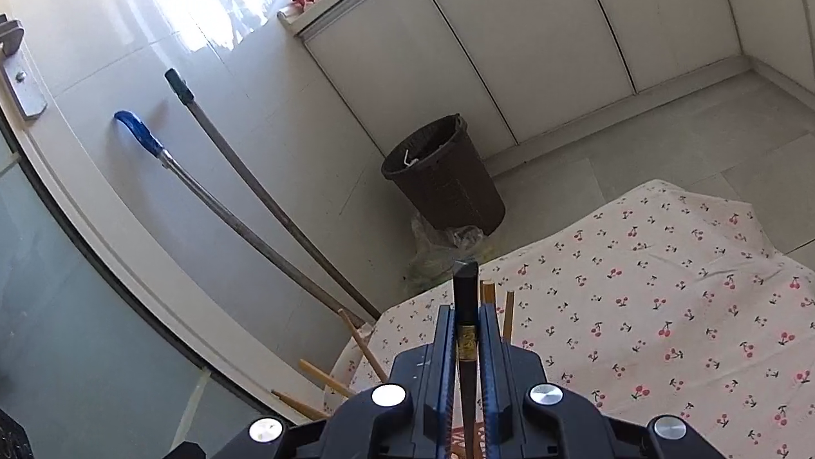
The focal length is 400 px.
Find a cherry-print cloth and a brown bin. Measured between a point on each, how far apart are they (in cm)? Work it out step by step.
Cherry-print cloth: pixel (662, 305), depth ~ 36.5 cm
Brown bin: pixel (436, 166), depth ~ 94.0 cm
Offset across the image ~ 34.8 cm
Depth offset = 94.0 - 36.5 = 57.5 cm
Distance = sqrt(offset across the image**2 + depth offset**2) = sqrt(34.8**2 + 57.5**2) = 67.2 cm
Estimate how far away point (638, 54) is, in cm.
99.6
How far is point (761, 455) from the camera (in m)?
0.207
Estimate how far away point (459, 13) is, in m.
0.966
